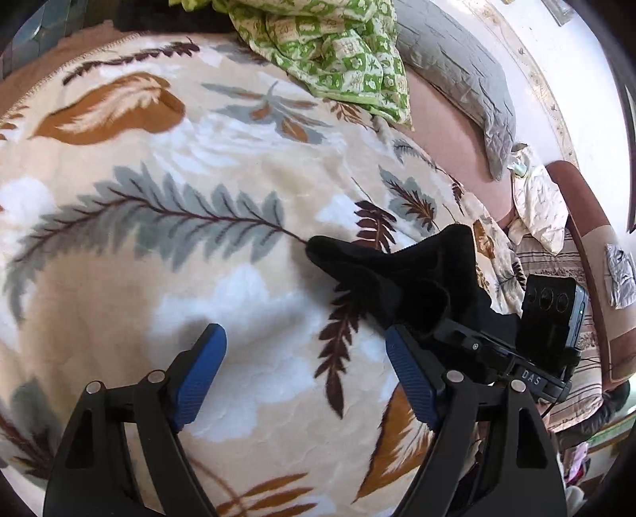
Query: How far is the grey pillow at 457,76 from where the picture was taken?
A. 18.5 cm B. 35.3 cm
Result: B. 35.3 cm
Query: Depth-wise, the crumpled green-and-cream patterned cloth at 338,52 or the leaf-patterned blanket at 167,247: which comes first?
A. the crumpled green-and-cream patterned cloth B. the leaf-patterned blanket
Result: B. the leaf-patterned blanket
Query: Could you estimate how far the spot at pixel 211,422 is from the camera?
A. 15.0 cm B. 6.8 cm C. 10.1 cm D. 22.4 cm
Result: C. 10.1 cm
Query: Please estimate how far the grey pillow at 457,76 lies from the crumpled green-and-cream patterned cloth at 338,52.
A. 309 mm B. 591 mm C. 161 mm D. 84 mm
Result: A. 309 mm
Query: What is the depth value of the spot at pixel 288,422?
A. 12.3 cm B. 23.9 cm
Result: A. 12.3 cm
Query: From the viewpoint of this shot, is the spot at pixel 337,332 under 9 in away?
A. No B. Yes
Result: B. Yes
